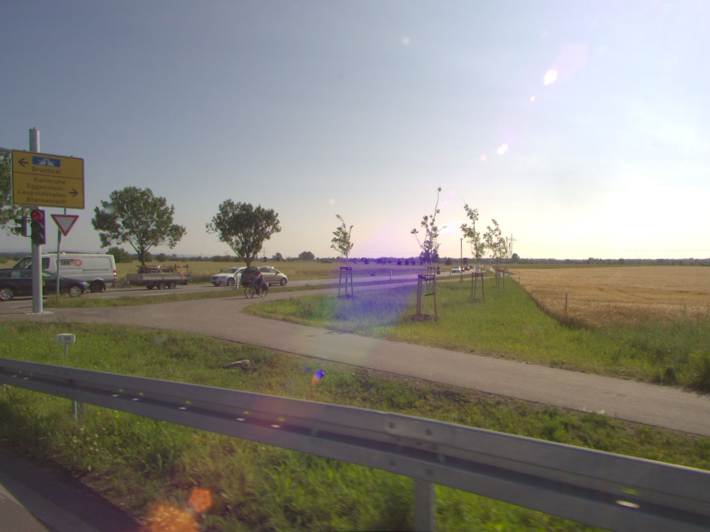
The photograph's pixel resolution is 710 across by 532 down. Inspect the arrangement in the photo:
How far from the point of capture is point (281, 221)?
192ft

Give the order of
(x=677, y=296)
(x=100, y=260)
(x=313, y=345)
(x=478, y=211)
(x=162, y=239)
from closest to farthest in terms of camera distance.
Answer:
(x=313, y=345) → (x=478, y=211) → (x=100, y=260) → (x=677, y=296) → (x=162, y=239)

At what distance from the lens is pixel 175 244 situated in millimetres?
49162

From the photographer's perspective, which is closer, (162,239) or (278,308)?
(278,308)

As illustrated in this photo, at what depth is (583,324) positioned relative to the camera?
15733 millimetres

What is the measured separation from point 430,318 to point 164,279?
72.2 ft

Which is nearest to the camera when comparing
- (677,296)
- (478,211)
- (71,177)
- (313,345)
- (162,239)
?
(313,345)

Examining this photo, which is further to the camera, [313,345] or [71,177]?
[71,177]

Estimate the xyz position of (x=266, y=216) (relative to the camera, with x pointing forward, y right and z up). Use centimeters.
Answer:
(5612, -1108, 600)

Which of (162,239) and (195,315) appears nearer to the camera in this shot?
(195,315)

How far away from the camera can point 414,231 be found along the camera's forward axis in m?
17.4

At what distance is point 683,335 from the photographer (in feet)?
38.6

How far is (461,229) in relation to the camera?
27.2 m

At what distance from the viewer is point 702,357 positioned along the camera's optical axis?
949cm

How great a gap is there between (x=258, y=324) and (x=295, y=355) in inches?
194

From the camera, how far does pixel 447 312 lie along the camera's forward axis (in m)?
18.7

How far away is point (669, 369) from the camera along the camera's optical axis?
9107 mm

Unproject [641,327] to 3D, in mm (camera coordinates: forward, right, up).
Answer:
(14520, 9945, -2045)

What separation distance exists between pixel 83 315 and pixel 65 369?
9852 millimetres

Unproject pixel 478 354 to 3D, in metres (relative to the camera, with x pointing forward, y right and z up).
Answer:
(11.02, 3.19, -2.20)

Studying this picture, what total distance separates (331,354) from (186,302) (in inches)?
533

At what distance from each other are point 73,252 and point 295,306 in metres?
15.7

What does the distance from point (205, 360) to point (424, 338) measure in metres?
6.17
